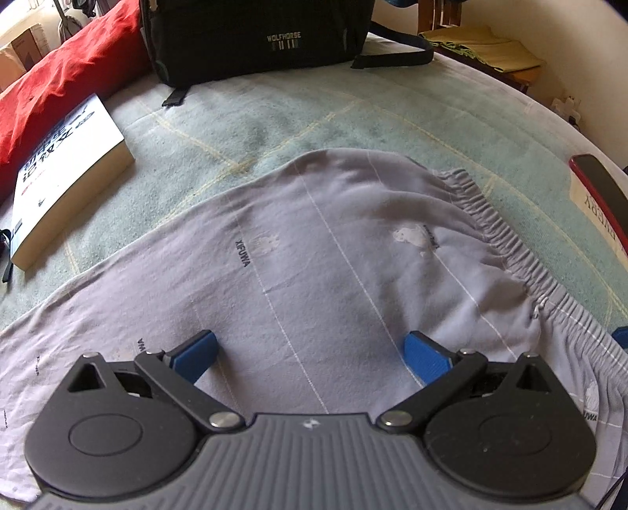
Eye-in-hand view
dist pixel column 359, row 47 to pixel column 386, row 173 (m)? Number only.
0.282
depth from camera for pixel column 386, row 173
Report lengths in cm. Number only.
19.3
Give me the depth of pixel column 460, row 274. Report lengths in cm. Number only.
15.1
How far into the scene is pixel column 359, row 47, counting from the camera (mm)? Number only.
328
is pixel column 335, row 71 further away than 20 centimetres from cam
yes
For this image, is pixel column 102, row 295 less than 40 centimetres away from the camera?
yes
